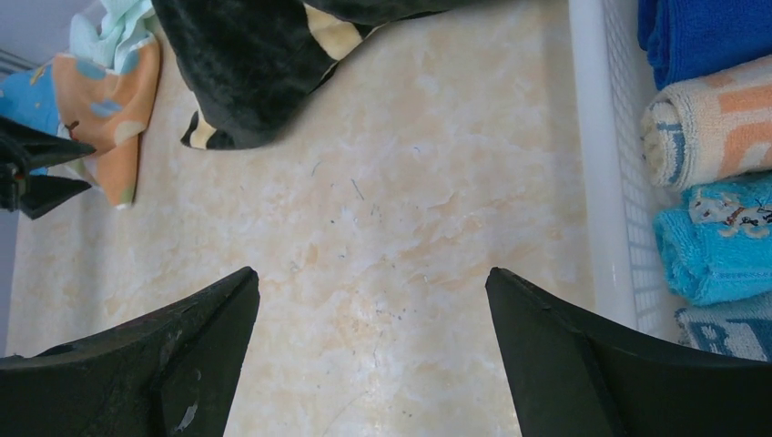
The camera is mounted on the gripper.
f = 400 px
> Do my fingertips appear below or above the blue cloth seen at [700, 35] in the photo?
The fingertips appear below the blue cloth seen at [700, 35] in the photo.
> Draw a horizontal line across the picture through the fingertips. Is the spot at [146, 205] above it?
Yes.
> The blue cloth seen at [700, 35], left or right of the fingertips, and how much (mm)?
155 millimeters right or so.
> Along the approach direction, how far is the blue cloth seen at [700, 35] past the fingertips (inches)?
Roughly 4.2 inches ahead of the tips.
